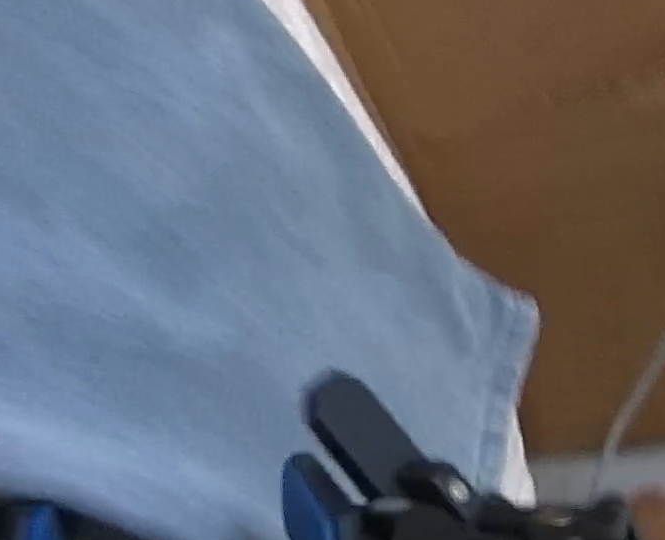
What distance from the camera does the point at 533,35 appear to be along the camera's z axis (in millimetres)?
500

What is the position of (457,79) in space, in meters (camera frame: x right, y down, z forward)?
(0.094, -0.138, 0.531)

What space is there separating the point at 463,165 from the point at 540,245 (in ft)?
0.248

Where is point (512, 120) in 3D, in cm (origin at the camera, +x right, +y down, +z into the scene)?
(12.6, -10.2, 50.0)

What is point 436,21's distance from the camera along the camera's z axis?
0.519m

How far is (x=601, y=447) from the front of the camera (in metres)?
0.471

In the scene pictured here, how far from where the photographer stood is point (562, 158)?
0.459 m

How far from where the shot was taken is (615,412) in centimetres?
46.4

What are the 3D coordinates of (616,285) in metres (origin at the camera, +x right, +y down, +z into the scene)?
(0.182, 0.008, 0.454)

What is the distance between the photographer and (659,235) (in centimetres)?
43.6

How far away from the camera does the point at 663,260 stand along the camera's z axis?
0.438 meters

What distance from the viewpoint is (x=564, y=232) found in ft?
1.530

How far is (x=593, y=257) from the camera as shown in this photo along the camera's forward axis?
0.460 metres
